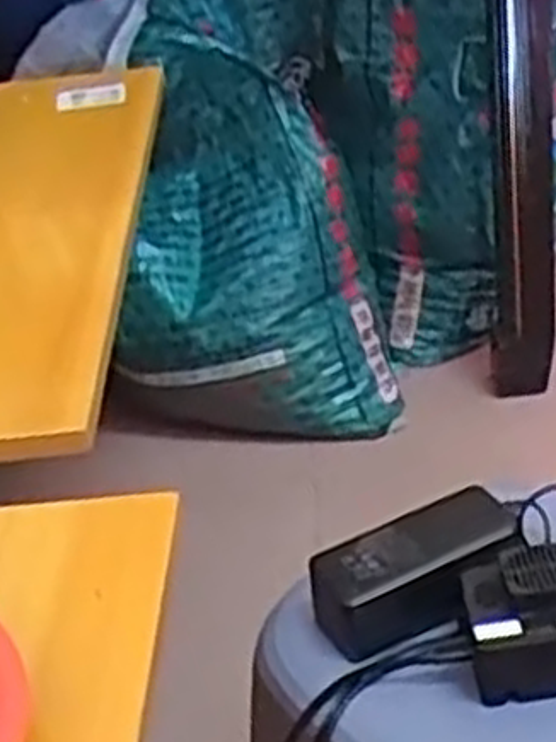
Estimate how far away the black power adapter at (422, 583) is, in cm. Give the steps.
Endpoints: (315, 617), (518, 528)
Real size ≈ 13.6 cm
Apparent size = √((518 − 315)² + (617 − 528)²) = 222 px
Focal length ≈ 1210 px
Distance from the camera = focal length × real size ÷ apparent size = 1210 × 13.6 ÷ 222 = 74.1 cm
